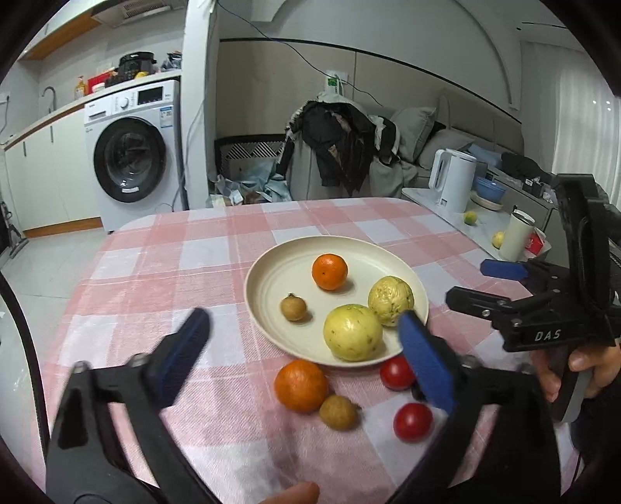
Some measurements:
i need the depth for the pink checked bench at pixel x=155, y=271
Options: 0.162 metres | 0.093 metres | 0.282 metres | 0.492 metres
Answer: 0.282 metres
Straight-line distance, the cream round plate at pixel x=272, y=268 to the loose round orange mandarin at pixel x=301, y=385?
Options: 0.165 metres | 0.340 metres
Answer: 0.165 metres
Depth of pixel x=283, y=74 from the viewer?
Options: 1.459 metres | 1.006 metres
Answer: 1.459 metres
